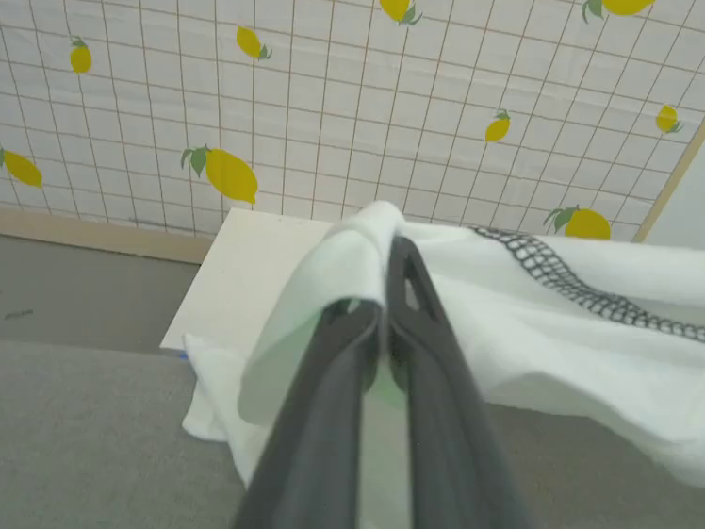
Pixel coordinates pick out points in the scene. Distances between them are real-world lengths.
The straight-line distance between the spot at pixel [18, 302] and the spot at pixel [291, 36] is 618 mm.
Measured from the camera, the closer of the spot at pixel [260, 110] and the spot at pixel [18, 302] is the spot at pixel [260, 110].
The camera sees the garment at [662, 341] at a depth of 154 mm.
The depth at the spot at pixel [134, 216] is 811 mm.
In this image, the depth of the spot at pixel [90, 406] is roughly 266 mm.
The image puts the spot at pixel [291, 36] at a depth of 594 mm.
